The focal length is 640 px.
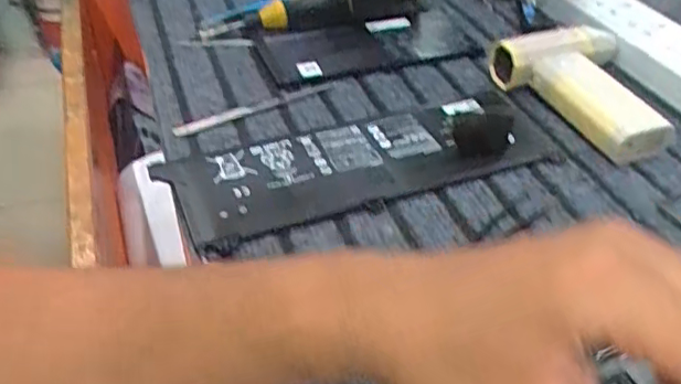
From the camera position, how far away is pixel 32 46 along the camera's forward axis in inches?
75.60

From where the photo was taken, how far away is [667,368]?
15.7 cm

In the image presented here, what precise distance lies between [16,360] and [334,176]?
0.722 feet

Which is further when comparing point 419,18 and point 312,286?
point 419,18

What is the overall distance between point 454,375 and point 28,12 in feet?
7.262

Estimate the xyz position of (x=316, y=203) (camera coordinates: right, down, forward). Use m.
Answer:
(-0.015, 0.007, 0.397)

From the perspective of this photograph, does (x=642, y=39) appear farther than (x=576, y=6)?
No

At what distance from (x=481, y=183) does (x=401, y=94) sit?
0.371 feet

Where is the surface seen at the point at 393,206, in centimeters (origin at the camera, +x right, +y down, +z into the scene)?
(3.4, 1.0, 41.0)

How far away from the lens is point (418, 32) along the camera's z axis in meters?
0.592

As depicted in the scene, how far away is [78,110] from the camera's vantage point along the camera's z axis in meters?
0.491

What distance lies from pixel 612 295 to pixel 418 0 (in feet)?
1.717

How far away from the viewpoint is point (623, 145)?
429 mm

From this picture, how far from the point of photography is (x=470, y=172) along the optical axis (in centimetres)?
43.0

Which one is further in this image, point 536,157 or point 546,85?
point 546,85

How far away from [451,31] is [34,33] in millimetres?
1812

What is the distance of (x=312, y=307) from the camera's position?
22.2cm

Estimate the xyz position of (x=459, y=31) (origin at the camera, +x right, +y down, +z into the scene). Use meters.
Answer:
(0.111, -0.150, 0.600)

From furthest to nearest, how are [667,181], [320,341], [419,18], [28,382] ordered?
[419,18]
[667,181]
[28,382]
[320,341]

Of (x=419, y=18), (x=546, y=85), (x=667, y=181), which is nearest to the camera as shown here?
(x=667, y=181)

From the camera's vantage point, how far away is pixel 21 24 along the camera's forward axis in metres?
2.005

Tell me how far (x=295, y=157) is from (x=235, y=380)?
225mm

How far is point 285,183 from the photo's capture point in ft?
1.363
